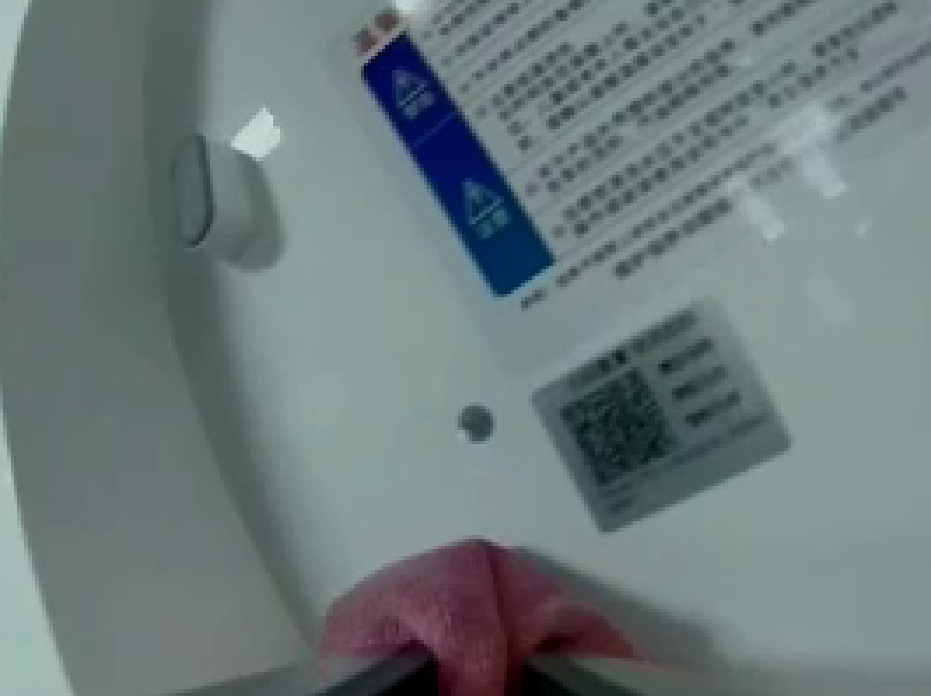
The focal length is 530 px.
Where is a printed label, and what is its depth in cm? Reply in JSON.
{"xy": [670, 414], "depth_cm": 11.8}
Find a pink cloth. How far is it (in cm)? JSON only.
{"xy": [460, 606], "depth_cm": 10.6}
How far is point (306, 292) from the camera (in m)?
0.149
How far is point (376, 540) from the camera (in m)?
0.152
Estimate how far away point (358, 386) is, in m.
0.147
